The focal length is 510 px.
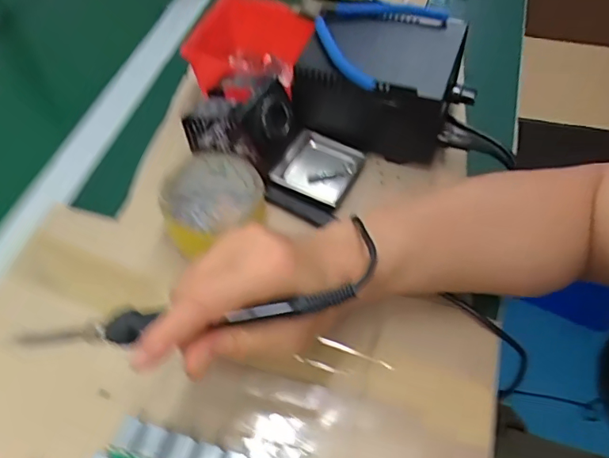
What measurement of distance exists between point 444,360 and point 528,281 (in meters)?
0.09

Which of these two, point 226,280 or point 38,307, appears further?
point 38,307

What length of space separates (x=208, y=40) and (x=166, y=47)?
75 millimetres

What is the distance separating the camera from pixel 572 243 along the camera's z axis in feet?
1.30

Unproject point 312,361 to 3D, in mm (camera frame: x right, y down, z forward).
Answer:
(6, 100, 384)

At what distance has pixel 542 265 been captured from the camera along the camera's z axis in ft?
1.30

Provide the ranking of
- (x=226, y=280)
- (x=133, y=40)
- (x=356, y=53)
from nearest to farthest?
(x=226, y=280) → (x=356, y=53) → (x=133, y=40)

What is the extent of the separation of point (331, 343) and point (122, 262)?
0.19 meters

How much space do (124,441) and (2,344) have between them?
0.448ft

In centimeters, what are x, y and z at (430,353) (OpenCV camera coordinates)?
(9.6, 9.5, 38.9)

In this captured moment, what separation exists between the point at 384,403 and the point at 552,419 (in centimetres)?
92.6

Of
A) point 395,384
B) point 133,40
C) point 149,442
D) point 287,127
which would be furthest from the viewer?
point 133,40

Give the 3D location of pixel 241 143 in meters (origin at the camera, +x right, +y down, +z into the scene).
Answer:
(-0.063, -0.084, 0.499)

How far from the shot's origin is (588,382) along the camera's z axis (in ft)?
3.56

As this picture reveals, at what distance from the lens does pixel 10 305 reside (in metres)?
0.41

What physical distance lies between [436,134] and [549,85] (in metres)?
0.44

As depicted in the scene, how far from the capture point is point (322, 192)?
1.558ft

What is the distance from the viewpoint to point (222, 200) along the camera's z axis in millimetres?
472

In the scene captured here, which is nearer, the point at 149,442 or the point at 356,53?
the point at 149,442

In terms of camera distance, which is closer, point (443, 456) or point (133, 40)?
point (443, 456)

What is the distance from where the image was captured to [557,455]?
0.50 m

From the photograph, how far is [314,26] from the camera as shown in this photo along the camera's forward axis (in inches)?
18.80

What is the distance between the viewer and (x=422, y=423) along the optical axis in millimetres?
361
